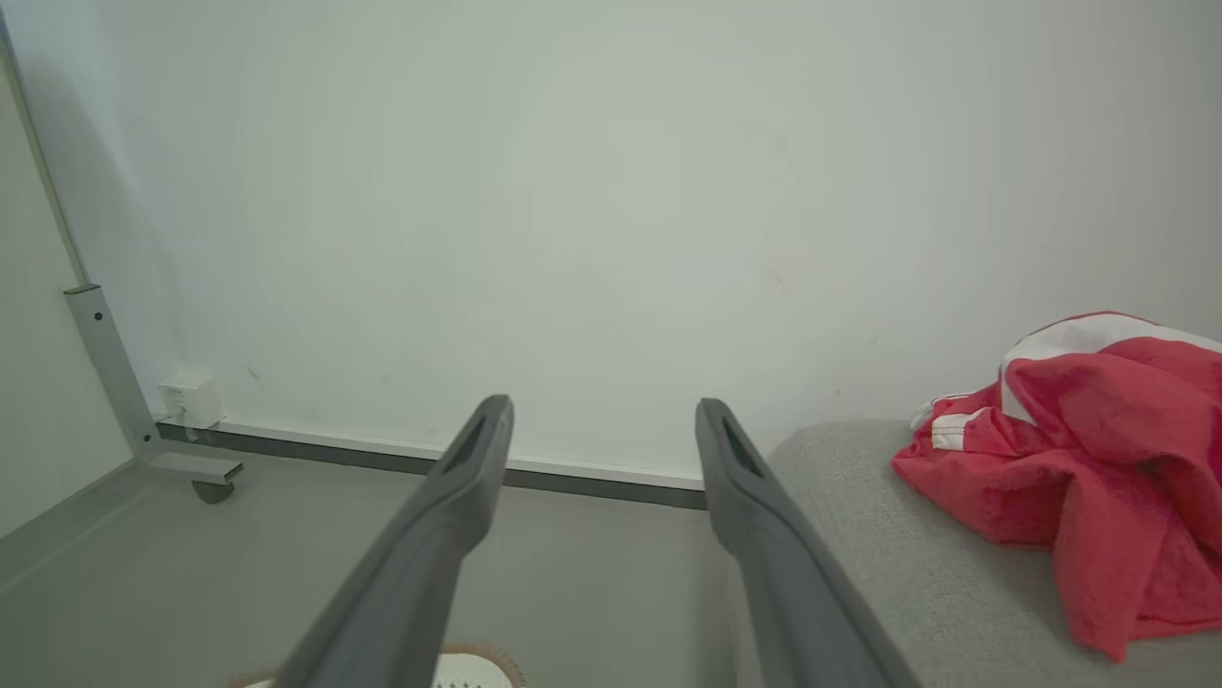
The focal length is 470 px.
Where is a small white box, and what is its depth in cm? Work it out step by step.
Position in the image: (188, 390)
Opposite edges: (180, 372), (202, 427)
Size in pixels = sqrt((202 - 180)^2 + (427 - 372)^2) = 59 px
Actual size: about 11.3 cm
Depth = focal length * actual size / size in pixels = 470 * 11.3 / 59 = 90.0 cm
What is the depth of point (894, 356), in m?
0.67
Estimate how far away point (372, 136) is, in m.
0.65
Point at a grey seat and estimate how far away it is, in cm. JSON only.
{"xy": [957, 591], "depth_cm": 27.6}
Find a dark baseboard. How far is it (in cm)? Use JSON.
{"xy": [676, 498], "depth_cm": 82.9}
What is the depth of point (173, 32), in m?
0.63
